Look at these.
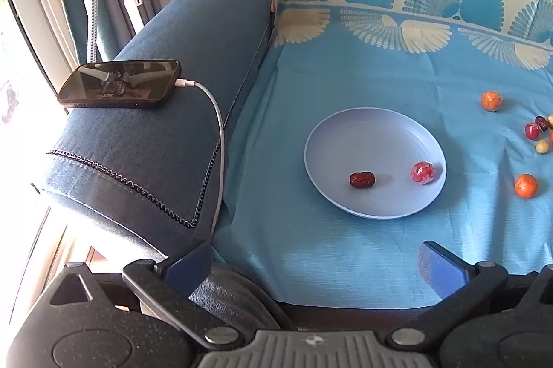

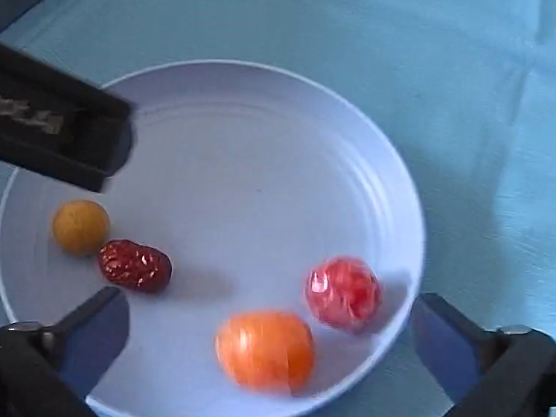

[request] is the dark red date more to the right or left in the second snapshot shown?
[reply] left
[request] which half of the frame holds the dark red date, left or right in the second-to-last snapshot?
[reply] right
